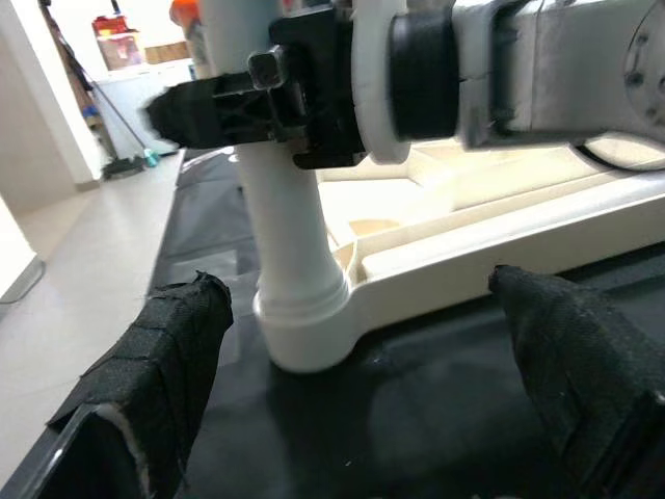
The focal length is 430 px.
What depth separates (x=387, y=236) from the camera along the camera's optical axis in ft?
0.880

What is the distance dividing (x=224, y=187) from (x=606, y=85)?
44.6cm

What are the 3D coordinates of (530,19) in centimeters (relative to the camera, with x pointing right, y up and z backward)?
(6.1, 7.1, -12.7)

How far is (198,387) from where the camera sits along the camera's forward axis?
8.2cm

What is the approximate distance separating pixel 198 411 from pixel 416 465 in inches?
4.93

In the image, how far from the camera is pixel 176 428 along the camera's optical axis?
0.239 ft

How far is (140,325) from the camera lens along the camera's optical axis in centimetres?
7.5

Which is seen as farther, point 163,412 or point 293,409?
point 293,409

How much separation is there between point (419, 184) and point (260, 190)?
0.848 feet

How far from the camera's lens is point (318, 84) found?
148mm

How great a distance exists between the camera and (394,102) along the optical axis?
14.6cm

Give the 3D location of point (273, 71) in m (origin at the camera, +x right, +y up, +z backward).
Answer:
(-0.018, 0.059, -0.136)

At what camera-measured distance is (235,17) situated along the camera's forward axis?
152 mm

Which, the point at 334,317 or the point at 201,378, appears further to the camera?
the point at 334,317

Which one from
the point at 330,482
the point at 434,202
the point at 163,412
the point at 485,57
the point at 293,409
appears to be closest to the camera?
the point at 163,412

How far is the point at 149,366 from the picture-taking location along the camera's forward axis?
2.61 inches
